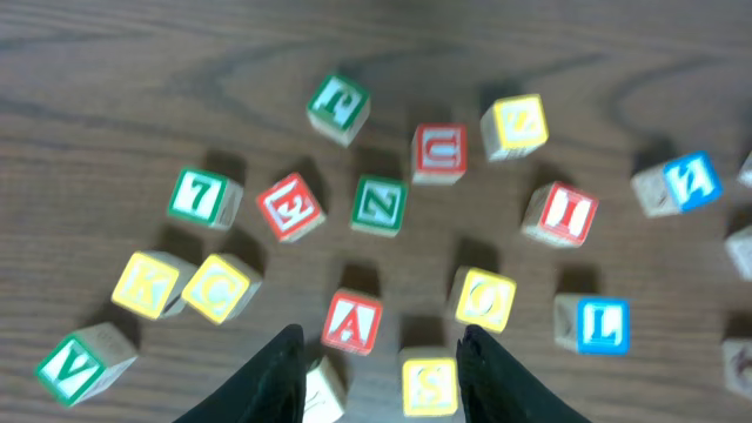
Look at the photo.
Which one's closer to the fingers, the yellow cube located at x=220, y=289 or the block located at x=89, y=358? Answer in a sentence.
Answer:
Comparing distances from the fingertips to the yellow cube located at x=220, y=289 and to the block located at x=89, y=358, the shorter one belongs to the yellow cube.
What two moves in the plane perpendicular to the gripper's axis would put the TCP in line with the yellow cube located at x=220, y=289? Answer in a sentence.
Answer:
To center the yellow cube located at x=220, y=289 on the tool axis, the gripper moves 91 mm to the left and 65 mm down.
